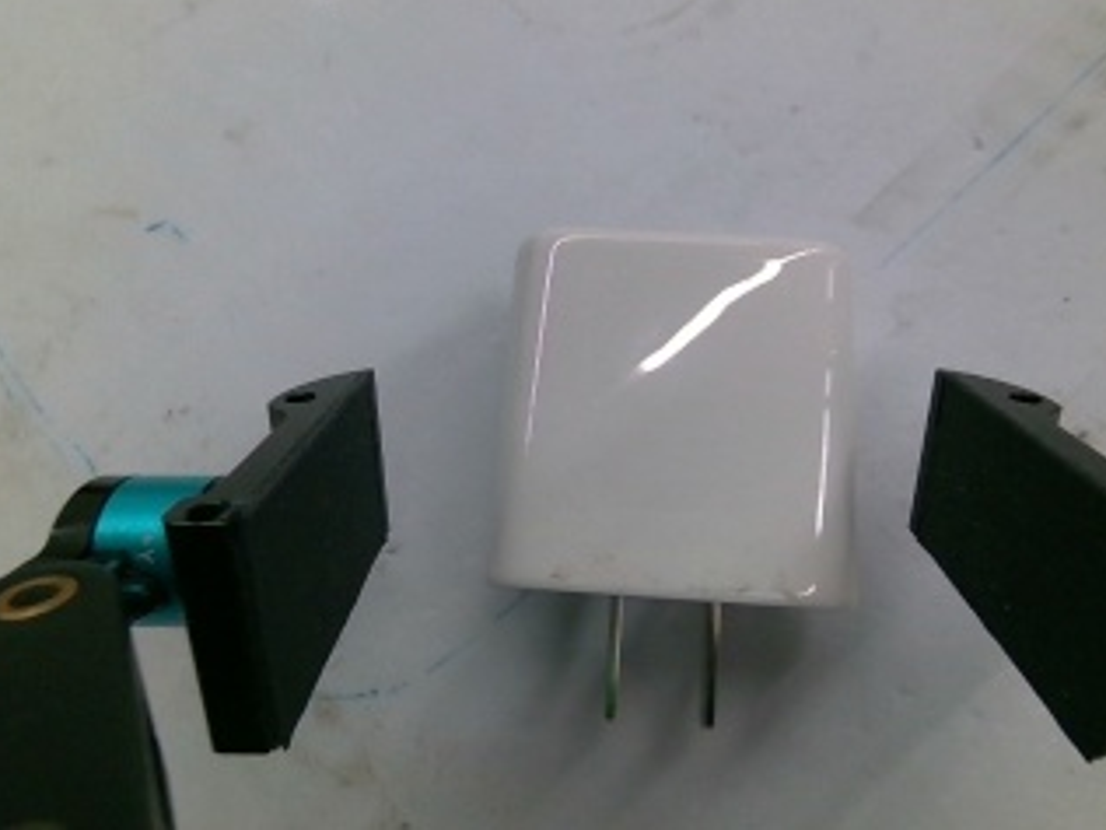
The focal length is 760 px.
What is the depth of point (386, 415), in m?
0.126
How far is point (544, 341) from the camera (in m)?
0.102
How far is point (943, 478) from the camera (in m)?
0.093
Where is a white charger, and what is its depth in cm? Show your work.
Location: (680, 400)
Endpoints: (504, 467), (849, 488)
Span in pixels = √((849 − 504)² + (488 − 467)²) = 346 px
Physical span ≈ 4.3 cm
Distance from the camera = focal length × physical span / span in pixels = 760 × 4.3 / 346 = 9.4 cm
